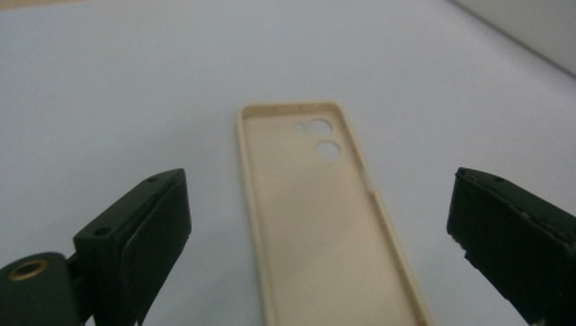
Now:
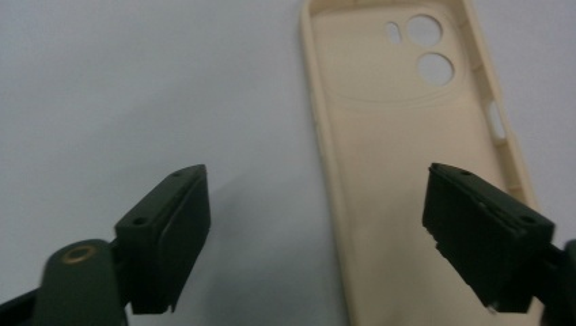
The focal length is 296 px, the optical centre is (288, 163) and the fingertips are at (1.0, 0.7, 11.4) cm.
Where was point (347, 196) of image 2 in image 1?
[265, 232]
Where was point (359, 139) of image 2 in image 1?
[274, 193]
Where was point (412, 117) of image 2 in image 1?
[312, 180]
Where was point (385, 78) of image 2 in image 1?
[294, 155]
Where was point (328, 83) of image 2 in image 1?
[253, 158]
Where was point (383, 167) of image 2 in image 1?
[292, 212]
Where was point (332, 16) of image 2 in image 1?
[258, 119]
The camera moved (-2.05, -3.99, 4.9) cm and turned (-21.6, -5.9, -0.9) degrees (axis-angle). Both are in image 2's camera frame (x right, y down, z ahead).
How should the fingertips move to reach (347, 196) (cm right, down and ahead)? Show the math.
Match in image 1: (265, 232)
Lens distortion: small
With the camera's turn undone = (265, 232) rotated by (21.6, 5.9, 0.9) degrees = (296, 119)
Disparity in y = 119 − 196 = -77 px
Pixels from centre = 119 − 163 = -44 px
Depth = (focal length × move down − pixels from centre × move ahead) / disparity = (296 × (-3.99) − (-44) × 4.9) / (-77) = (-1181.04 − (-215.6)) / (-77) = -965.44 / (-77) = 12.5 cm
Right of the camera = (x − centre x) × depth / focal length = (347 − 288) × 12.5 / 296 = 2.5 cm
Down from the camera = (y − centre y) × depth / focal length = (196 − 163) × 12.5 / 296 = 1.4 cm
Offset = (right, down, depth) − fingertips = (2.5, 1.4, 12.5) − (1.0, 0.7, 11.4) = (1.5, 0.7, 1.1) cm
Would the fingertips close on that exact spot? maybe
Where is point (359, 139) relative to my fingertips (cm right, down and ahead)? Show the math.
Match in image 1: (274, 193)
Lens distortion: small
With the camera's turn undone = (274, 193) rotated by (21.6, 5.9, 0.9) degrees = (305, 79)
Disparity in y = 79 − 139 = -60 px
Pixels from centre = 79 − 163 = -84 px
Depth = (focal length × move down − pixels from centre × move ahead) / disparity = (296 × (-3.99) − (-84) × 4.9) / (-60) = (-1181.04 − (-411.6)) / (-60) = -769.44 / (-60) = 12.8 cm
Right of the camera = (x − centre x) × depth / focal length = (359 − 288) × 12.8 / 296 = 3.1 cm
Down from the camera = (y − centre y) × depth / focal length = (139 − 163) × 12.8 / 296 = -1.0 cm
Offset = (right, down, depth) − fingertips = (3.1, -1.0, 12.8) − (1.0, 0.7, 11.4) = (2.1, -1.7, 1.4) cm
Would the fingertips close on that exact spot? no
